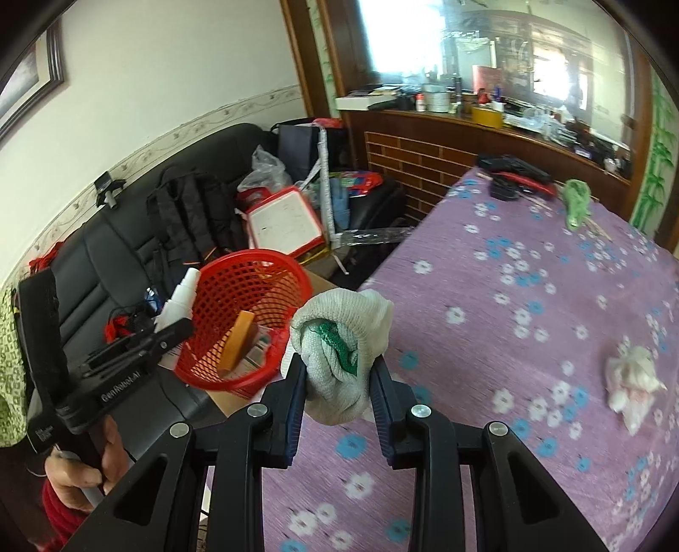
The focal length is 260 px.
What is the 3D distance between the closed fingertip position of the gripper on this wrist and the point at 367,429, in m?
0.127

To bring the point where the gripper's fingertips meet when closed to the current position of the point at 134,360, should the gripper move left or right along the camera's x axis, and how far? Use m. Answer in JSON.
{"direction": "left", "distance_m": 0.130}

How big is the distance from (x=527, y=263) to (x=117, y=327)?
48.85 inches

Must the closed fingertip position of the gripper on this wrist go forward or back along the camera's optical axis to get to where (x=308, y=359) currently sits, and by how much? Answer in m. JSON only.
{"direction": "back", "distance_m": 0.024}

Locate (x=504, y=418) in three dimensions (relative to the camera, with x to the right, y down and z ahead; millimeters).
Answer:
(164, 120, 191)

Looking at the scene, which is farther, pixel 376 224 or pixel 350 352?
pixel 376 224

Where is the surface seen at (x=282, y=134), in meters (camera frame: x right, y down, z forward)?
(-0.226, -0.686, 0.963)

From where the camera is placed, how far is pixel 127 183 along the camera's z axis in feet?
2.748

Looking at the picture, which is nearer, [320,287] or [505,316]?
[505,316]

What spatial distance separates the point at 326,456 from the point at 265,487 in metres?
0.066

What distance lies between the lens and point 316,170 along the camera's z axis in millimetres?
926

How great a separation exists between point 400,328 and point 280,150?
1.032m

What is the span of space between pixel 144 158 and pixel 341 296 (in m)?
1.319

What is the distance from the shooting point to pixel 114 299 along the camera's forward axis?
2.502 feet

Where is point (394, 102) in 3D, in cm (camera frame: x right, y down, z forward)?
(23.1, -74.4, 80.1)

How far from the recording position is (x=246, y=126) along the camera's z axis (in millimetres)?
1016

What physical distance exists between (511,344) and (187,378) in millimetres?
362

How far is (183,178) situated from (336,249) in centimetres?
55.8

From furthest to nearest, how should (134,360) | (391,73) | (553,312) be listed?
(391,73), (553,312), (134,360)

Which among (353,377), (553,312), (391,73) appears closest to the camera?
(353,377)

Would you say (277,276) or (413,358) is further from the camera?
(277,276)

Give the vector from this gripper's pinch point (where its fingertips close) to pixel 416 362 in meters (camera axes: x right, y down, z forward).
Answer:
(0.082, 0.035, 0.122)

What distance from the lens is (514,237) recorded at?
353mm

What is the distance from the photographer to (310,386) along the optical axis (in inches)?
4.09

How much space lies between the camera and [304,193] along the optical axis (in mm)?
911

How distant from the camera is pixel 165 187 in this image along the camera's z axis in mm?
656

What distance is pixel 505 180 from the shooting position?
429 mm
